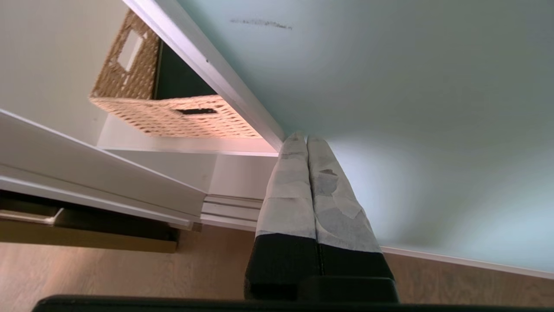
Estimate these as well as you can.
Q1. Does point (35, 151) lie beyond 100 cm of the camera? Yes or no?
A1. no

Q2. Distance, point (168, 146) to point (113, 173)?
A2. Measured in 3D, the distance from point (168, 146) to point (113, 173) is 25.6 cm.

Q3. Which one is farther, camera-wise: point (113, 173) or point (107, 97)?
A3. For point (113, 173) versus point (107, 97), the deeper object is point (113, 173).

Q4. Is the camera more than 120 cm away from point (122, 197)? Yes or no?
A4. no

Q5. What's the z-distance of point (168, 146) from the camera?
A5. In camera coordinates, point (168, 146) has a depth of 54.0 cm.

